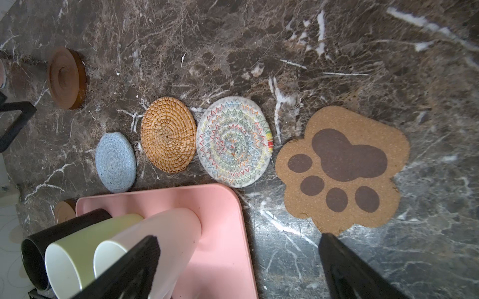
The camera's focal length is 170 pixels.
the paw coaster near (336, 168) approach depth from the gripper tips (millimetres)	84
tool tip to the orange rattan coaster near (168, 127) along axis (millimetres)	173
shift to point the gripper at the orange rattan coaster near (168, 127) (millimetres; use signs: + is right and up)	[-106, +3]
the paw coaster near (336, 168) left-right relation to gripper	right
